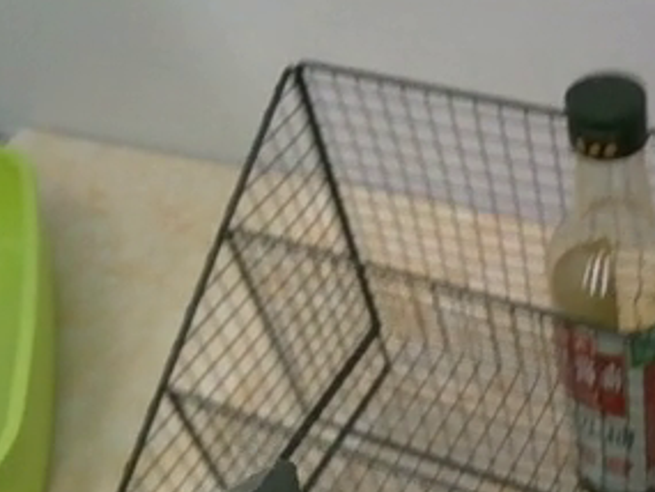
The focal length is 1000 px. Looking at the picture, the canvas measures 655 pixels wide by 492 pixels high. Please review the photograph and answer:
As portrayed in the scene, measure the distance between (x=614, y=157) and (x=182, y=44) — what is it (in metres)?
0.514

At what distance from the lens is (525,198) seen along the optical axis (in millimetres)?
744

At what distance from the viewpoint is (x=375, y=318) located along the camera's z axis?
2.274ft

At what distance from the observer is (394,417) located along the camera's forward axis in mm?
644

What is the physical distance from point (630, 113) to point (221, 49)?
0.492 m

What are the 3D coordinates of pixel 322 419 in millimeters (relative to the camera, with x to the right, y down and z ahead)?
(-2, 113, 659)

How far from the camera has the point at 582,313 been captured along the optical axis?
0.421m

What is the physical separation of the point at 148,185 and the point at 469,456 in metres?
0.407

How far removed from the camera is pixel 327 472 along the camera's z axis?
62.7 cm

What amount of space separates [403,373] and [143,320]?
0.208 metres

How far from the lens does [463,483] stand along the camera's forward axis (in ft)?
1.945

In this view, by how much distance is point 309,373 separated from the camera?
2.260 ft

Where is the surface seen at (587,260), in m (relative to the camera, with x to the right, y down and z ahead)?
(0.110, 0.006, 0.413)

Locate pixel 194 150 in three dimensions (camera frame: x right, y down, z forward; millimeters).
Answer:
(-106, -78, 904)

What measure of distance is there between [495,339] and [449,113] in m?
0.172

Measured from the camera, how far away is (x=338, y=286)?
0.725m

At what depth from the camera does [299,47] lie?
2.492 feet

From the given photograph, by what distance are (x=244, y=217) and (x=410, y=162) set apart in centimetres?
14.2
